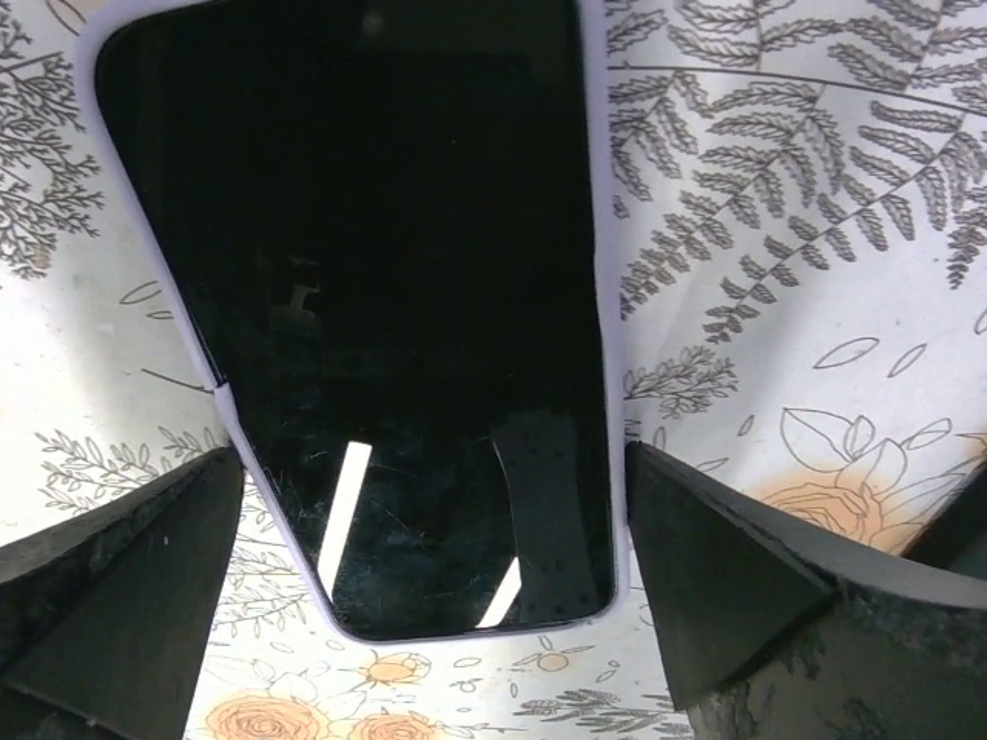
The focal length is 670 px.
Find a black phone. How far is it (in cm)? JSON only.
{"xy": [352, 139], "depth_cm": 10.4}
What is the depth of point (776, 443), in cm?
14.9
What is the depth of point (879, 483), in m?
0.157
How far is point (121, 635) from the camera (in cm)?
9.3
